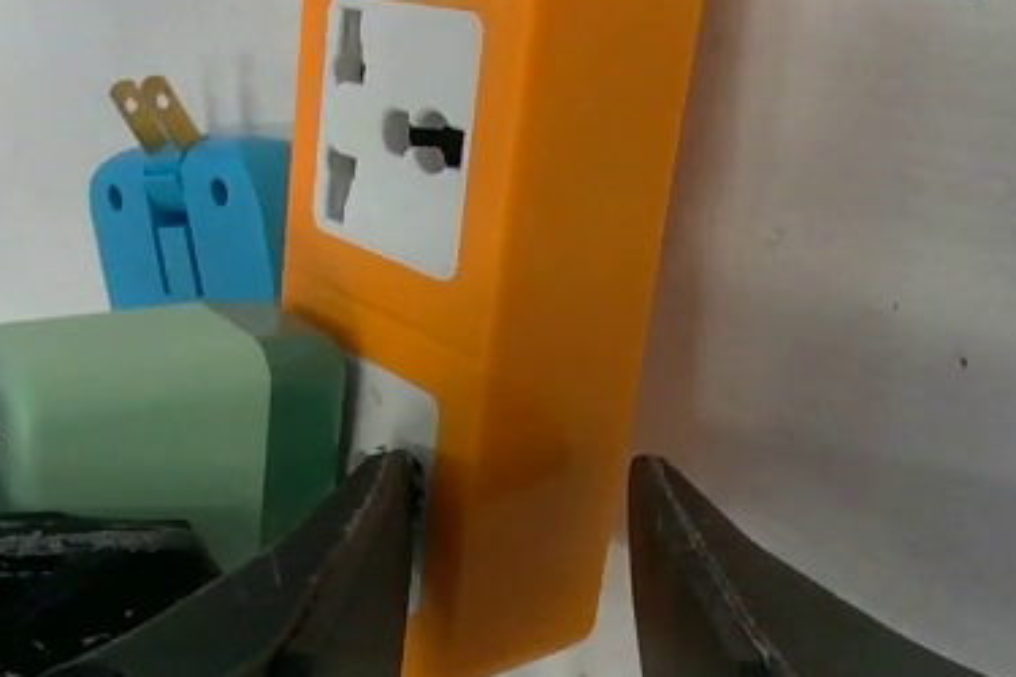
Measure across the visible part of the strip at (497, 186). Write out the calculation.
True size ≈ 5.4 cm
Endpoints: (292, 172), (668, 199)
Size in pixels = √((668 - 292)² + (199 - 172)²) = 377 px
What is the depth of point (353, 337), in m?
0.15
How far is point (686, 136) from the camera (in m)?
0.16
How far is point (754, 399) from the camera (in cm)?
16.8
